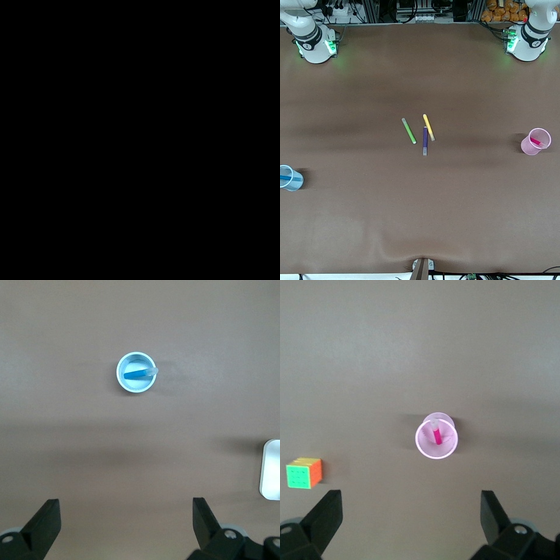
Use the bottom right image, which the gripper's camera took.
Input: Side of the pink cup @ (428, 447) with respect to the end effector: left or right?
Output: right
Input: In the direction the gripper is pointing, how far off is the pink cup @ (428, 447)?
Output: 0.391 m
